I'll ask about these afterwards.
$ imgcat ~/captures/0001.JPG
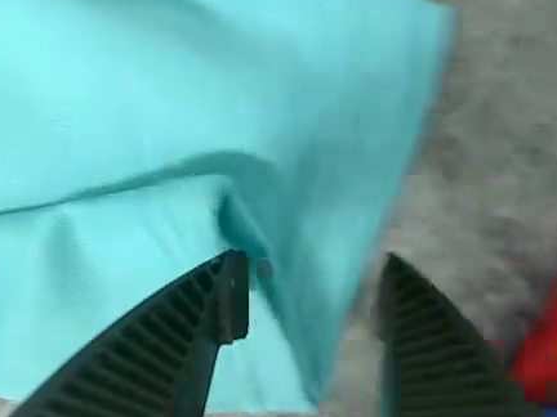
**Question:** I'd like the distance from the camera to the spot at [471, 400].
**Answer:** I'd estimate 9 centimeters.

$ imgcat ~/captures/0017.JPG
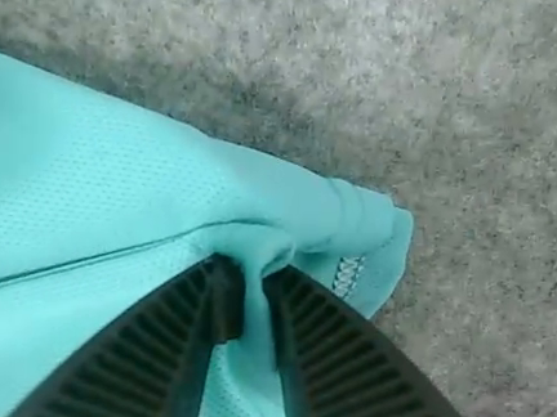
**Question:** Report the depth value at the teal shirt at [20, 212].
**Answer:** Roughly 13 centimeters.

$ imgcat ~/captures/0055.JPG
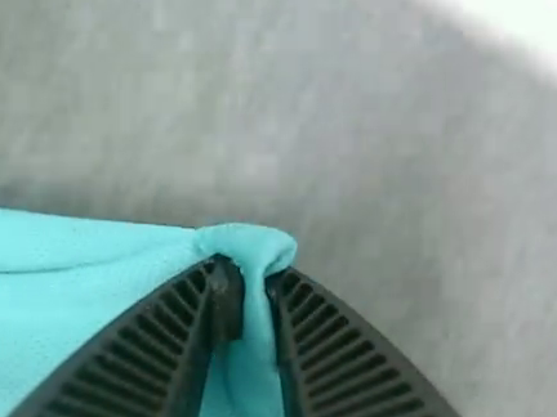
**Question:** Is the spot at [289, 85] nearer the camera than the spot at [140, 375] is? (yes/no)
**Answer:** no

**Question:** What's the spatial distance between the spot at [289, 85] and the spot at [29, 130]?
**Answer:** I'd say 10 centimeters.

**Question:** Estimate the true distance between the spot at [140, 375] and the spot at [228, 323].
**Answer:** 3 centimeters or so.

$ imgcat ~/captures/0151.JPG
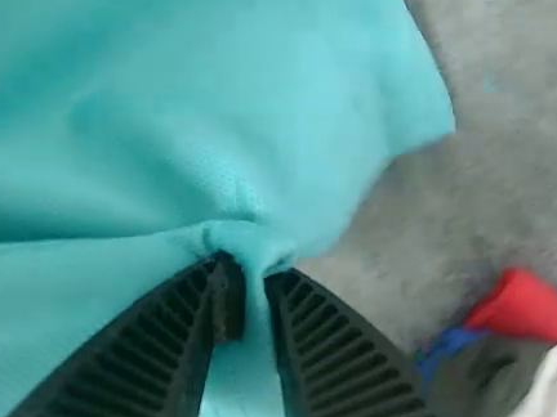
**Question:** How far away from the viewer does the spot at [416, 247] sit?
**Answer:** I'd say 28 centimeters.

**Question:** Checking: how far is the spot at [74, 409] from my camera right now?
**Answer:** The camera is 9 centimeters from the spot at [74, 409].

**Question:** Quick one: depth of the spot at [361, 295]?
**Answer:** I'd estimate 28 centimeters.

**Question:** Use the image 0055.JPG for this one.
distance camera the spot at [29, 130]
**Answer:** The depth is 20 centimeters.

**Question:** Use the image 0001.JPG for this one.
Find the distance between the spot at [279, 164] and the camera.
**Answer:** That's 14 centimeters.

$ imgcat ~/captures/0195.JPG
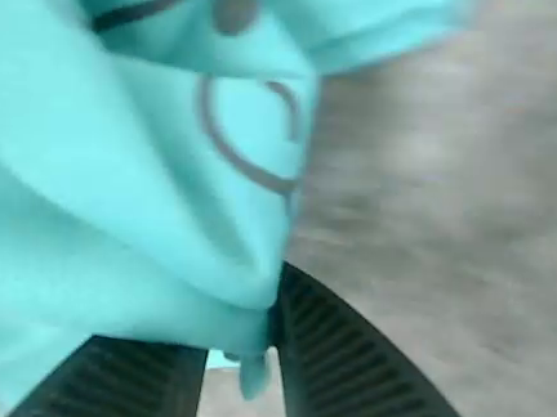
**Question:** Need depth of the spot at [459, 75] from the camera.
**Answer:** Somewhere near 14 centimeters.

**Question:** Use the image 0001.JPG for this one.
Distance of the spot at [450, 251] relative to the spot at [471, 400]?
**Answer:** Just about 7 centimeters.

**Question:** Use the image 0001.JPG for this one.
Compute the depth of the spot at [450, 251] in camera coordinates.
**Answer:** 16 centimeters.

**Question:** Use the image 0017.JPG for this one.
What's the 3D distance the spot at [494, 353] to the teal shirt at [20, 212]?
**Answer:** 14 centimeters or so.

